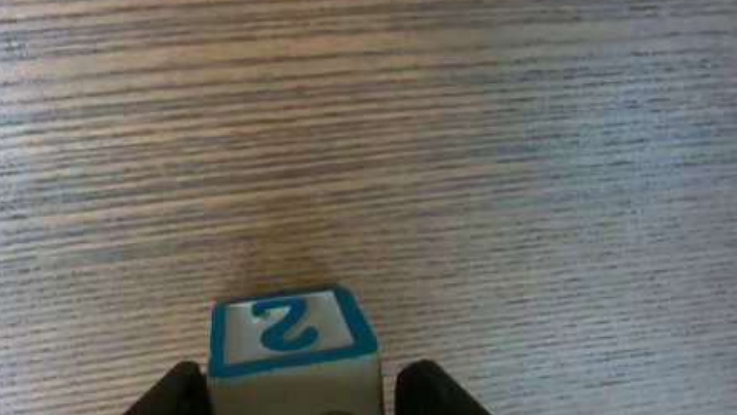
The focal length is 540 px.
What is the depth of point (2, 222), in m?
0.107
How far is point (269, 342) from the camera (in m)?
0.097
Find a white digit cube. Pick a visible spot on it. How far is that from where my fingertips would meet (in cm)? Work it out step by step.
Where the fingertips would meet: at (307, 389), depth ≈ 9.5 cm
White digit cube: at (294, 374), depth ≈ 8.8 cm
Forward = object depth - fingertip depth = 8.8 - 9.5 = -0.7 cm
Right of the fingertips ≈ -0.2 cm
Down from the fingertips ≈ -0.5 cm
Straight-line distance = √(forward² + right² + down²) = √((-0.7)² + (-0.2)² + (-0.5)²) = 0.9 cm
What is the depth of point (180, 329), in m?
0.118
